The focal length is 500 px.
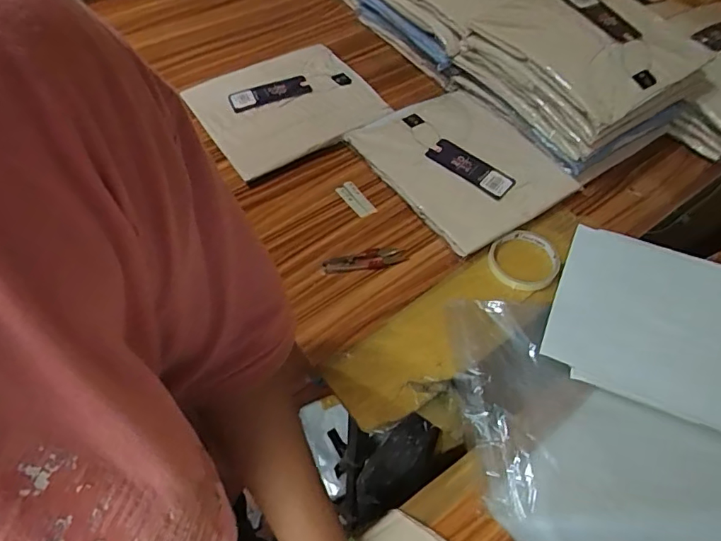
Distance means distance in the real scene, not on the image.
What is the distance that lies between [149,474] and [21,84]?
0.473ft

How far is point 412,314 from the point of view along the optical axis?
57.2cm

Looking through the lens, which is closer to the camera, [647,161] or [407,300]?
[407,300]

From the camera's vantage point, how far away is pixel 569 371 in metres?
0.518

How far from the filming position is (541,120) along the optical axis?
685mm

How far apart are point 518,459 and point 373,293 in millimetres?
235

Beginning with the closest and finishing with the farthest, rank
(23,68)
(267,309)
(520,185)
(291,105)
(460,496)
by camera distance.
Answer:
(23,68)
(267,309)
(460,496)
(520,185)
(291,105)

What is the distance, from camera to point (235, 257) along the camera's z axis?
0.289 metres

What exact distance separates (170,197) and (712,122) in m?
0.795

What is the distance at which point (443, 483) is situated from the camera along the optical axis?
0.465 meters

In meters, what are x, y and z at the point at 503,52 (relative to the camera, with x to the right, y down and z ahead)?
(0.195, -0.297, 0.686)

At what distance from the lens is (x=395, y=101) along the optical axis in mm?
791

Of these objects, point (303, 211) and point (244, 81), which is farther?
point (244, 81)

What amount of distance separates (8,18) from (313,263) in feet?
1.582

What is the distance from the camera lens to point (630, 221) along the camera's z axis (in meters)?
0.670

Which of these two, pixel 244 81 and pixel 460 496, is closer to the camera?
pixel 460 496

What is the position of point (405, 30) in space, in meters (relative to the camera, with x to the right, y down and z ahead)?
(0.072, -0.391, 0.817)

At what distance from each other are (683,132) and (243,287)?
759mm

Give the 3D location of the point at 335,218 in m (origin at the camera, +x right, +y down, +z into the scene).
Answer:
(-0.033, -0.068, 0.657)

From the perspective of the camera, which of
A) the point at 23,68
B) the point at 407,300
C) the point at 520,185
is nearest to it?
the point at 23,68

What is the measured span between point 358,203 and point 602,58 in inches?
14.64

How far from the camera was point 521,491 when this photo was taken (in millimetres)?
440

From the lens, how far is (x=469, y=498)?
17.73 inches
